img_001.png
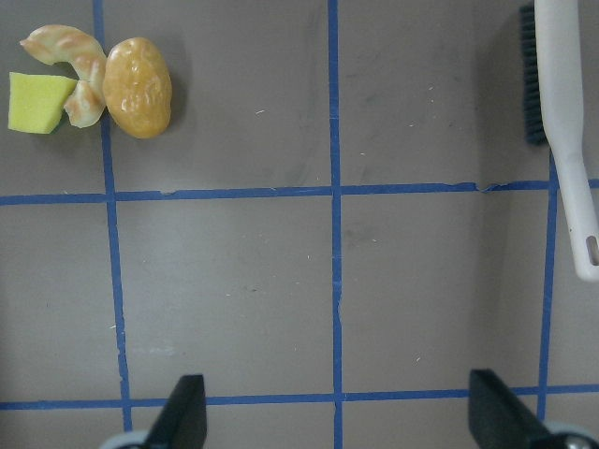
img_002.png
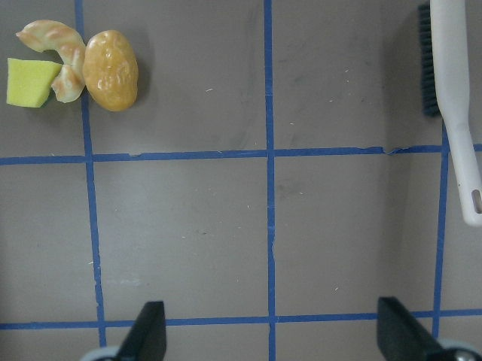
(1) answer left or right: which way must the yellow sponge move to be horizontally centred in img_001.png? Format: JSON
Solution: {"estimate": "right"}
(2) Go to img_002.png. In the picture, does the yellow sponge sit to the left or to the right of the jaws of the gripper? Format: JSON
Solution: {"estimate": "left"}
